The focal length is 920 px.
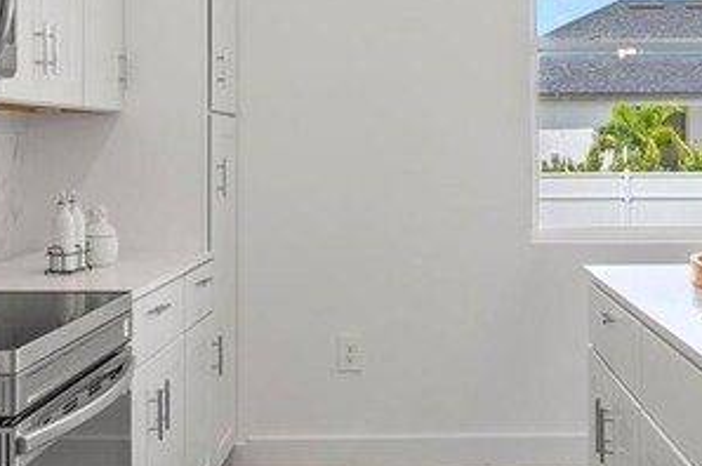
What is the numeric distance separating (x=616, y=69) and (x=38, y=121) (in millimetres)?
2179

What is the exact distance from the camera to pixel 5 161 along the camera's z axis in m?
3.07

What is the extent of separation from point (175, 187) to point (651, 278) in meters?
1.64

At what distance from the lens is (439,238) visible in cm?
353

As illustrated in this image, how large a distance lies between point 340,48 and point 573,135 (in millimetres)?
995

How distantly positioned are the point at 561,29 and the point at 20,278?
220cm

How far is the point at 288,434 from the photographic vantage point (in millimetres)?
3601

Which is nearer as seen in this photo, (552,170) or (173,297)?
(173,297)

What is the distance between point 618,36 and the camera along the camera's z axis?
3567mm

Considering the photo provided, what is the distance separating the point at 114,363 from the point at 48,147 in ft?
4.15

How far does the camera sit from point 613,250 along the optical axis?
11.5 ft

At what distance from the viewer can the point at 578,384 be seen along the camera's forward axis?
11.6ft

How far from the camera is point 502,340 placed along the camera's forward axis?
11.6ft

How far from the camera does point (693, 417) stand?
1558mm

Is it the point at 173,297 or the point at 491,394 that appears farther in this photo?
the point at 491,394

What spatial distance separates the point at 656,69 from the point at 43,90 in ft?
7.64

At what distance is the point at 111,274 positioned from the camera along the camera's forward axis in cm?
264

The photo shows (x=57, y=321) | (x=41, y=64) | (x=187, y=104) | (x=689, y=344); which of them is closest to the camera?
(x=689, y=344)

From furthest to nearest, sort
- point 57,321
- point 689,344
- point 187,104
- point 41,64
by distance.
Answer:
point 187,104 → point 41,64 → point 57,321 → point 689,344

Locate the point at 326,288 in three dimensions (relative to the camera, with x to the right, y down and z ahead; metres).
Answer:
(-0.09, 0.21, 3.56)

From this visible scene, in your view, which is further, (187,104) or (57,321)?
(187,104)

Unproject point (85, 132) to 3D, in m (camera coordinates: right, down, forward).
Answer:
(-0.89, -0.34, 3.17)

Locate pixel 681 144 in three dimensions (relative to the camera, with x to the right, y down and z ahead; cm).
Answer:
(134, -36, 361)
